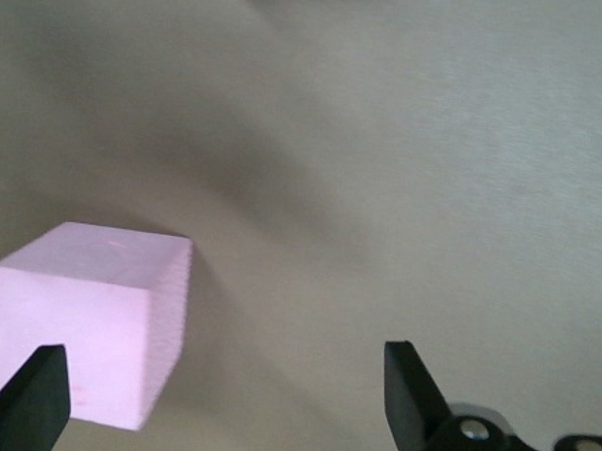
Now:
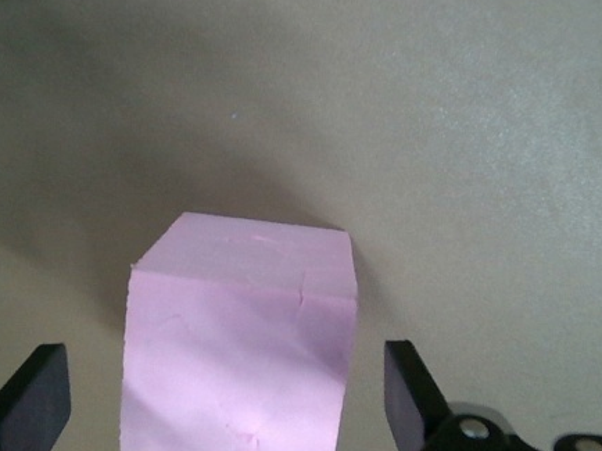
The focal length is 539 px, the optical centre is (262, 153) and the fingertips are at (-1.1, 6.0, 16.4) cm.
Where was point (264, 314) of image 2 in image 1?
[86, 298]
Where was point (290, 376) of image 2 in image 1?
[107, 344]
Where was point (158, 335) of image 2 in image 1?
[14, 314]
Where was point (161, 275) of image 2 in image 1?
[15, 270]
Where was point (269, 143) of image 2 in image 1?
[131, 169]
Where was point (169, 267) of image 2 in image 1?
[24, 264]
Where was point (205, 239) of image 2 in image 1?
[67, 243]
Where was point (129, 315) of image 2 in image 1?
out of view
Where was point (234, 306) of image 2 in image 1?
[66, 293]
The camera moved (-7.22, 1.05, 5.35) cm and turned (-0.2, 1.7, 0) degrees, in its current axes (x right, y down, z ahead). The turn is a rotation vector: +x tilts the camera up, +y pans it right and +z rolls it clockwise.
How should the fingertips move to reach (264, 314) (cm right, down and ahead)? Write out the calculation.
Match in image 1: (86, 298)
Lens distortion: small
With the camera's turn undone = (86, 298) rotated by (0.2, -1.7, 0) degrees = (68, 297)
Parallax in x = 68 - 264 = -196 px
Pixels from centre = 68 - 262 = -194 px
Depth = (focal length * move right - pixels from centre * move ahead) / parallax = (539 * (-7.22) - (-194) * 5.35) / (-196) = (-3891.58 - (-1037.9)) / (-196) = -2853.68 / (-196) = 14.6 cm
Right of the camera = (x - centre x) * depth / focal length = (264 - 262) * 14.6 / 539 = 0.1 cm
Down from the camera = (y - centre y) * depth / focal length = (314 - 153) * 14.6 / 539 = 4.4 cm
Offset = (right, down, depth) - fingertips = (0.1, 4.4, 14.6) - (-1.1, 6.0, 16.4) = (1.2, -1.6, -1.8) cm
Would closing now pinch that exact spot? no
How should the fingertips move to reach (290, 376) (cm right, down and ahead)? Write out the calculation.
Match in image 1: (107, 344)
Lens distortion: small
With the camera's turn undone = (107, 344) rotated by (0.2, -1.7, 0) degrees = (90, 344)
Parallax in x = 90 - 290 = -200 px
Pixels from centre = 90 - 262 = -172 px
Depth = (focal length * move right - pixels from centre * move ahead) / parallax = (539 * (-7.22) - (-172) * 5.35) / (-200) = (-3891.58 - (-920.2)) / (-200) = -2971.38 / (-200) = 14.9 cm
Right of the camera = (x - centre x) * depth / focal length = (290 - 262) * 14.9 / 539 = 0.8 cm
Down from the camera = (y - centre y) * depth / focal length = (376 - 153) * 14.9 / 539 = 6.2 cm
Offset = (right, down, depth) - fingertips = (0.8, 6.2, 14.9) - (-1.1, 6.0, 16.4) = (1.9, 0.2, -1.5) cm
Would closing now pinch that exact spot? yes
